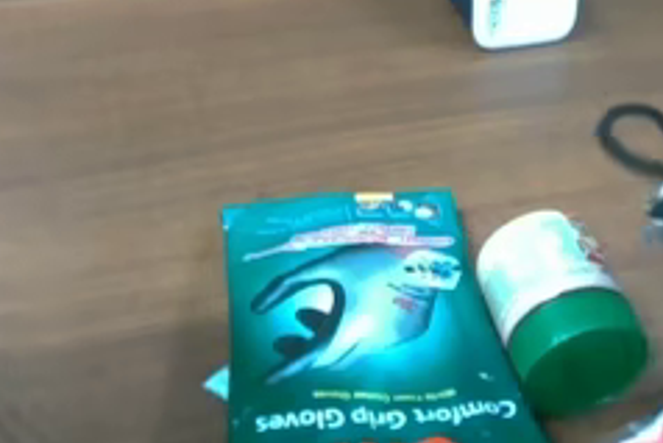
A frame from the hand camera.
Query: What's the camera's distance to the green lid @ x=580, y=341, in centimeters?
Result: 41.8 centimeters
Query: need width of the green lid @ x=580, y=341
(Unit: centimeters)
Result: 5.8 centimeters
